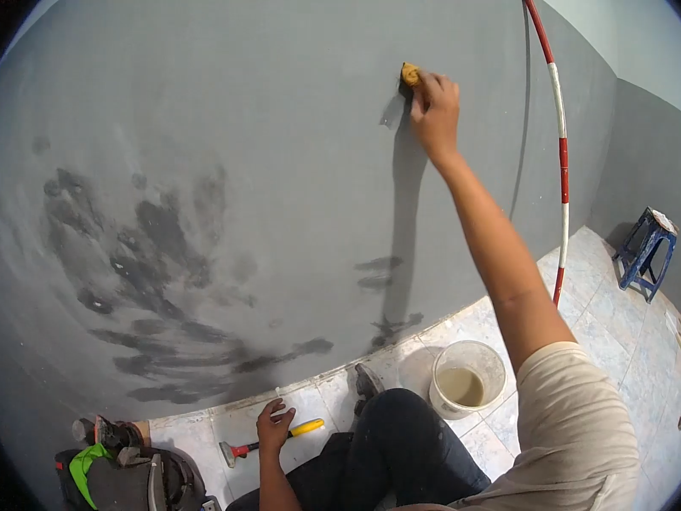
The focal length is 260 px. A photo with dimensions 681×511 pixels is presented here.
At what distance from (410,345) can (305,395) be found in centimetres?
39.2

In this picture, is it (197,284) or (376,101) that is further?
(197,284)

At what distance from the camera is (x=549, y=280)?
98.7 centimetres

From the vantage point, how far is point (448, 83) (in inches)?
12.73

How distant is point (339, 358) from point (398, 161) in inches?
24.06

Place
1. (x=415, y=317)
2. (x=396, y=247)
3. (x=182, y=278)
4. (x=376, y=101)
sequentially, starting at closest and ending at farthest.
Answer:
(x=376, y=101), (x=182, y=278), (x=396, y=247), (x=415, y=317)

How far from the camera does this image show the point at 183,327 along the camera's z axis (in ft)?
1.598

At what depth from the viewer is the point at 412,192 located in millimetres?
513

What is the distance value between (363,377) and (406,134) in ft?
1.996

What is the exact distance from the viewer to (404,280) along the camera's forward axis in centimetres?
67.0

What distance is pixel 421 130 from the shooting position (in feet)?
1.177

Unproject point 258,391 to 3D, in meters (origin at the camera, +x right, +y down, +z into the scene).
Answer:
(-0.266, 0.434, 0.727)

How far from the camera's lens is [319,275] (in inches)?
21.57

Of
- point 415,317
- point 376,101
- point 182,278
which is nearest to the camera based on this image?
point 376,101

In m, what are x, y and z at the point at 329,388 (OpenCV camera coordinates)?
(-0.038, 0.424, 0.756)

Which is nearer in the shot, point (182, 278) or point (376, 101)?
point (376, 101)

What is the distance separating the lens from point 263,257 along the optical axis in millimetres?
473

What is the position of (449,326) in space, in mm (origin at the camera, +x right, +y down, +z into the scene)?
(401, 264, 886)

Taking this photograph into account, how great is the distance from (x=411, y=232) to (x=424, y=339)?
1.522 feet

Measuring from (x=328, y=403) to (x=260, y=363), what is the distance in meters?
0.250

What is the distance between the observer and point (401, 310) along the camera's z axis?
2.470 feet

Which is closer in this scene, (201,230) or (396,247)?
(201,230)

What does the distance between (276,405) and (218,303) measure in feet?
1.050
